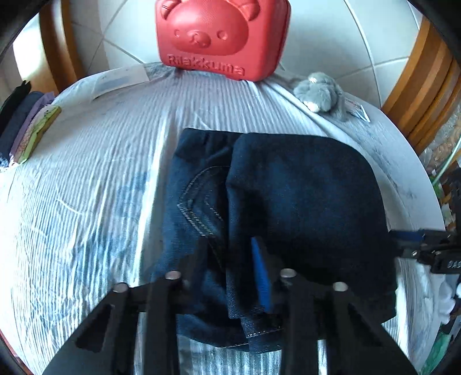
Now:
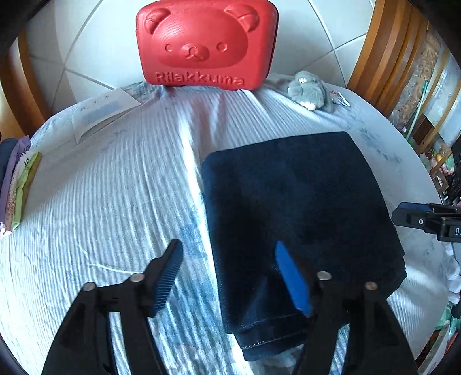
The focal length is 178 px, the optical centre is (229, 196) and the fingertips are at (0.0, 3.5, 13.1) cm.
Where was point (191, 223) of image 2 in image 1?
[128, 185]
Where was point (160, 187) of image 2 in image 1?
[123, 152]
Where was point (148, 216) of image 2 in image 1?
[104, 172]
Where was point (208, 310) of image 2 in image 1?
[107, 262]
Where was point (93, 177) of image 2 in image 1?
[85, 135]
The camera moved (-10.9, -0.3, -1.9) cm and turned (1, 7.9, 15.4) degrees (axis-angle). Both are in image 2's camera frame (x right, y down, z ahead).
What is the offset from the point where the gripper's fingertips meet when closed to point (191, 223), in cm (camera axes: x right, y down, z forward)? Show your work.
Same point in image 1: (128, 185)
Lens distortion: too large to triangulate
Estimated depth: about 20.0 cm
Right of the camera = (x - centre x) * depth / focal length = (191 - 229) * 20.0 / 178 = -4.3 cm
Down from the camera = (y - centre y) * depth / focal length = (223 - 196) * 20.0 / 178 = 3.0 cm
Offset = (right, down, depth) - fingertips = (-4.3, 3.0, 20.0) - (0.0, 3.5, 13.1) = (-4.3, -0.5, 6.9) cm
Between the fingers? no
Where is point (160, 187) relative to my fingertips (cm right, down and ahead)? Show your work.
Same point in image 1: (123, 152)
Lens distortion: too large to triangulate
Estimated depth: about 22.2 cm
Right of the camera: about -9.0 cm
Down from the camera: about -1.1 cm
Offset = (right, down, depth) - fingertips = (-9.0, -1.1, 22.2) - (0.0, 3.5, 13.1) = (-9.0, -4.6, 9.1) cm
Between the fingers? no
